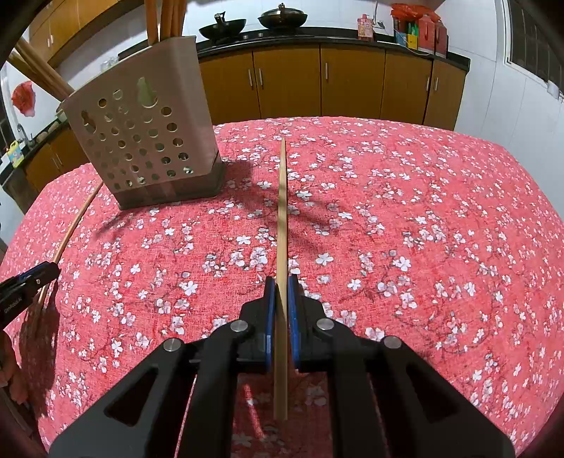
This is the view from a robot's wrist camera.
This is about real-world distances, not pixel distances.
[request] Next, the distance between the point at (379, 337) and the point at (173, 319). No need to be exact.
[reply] 13 cm
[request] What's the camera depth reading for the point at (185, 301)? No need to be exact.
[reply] 13 cm
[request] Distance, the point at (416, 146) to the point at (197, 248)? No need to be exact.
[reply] 29 cm
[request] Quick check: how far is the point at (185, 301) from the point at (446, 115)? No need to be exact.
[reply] 191 cm
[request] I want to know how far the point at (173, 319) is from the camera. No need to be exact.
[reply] 12 cm
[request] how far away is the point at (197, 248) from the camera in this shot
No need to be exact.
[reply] 15 cm
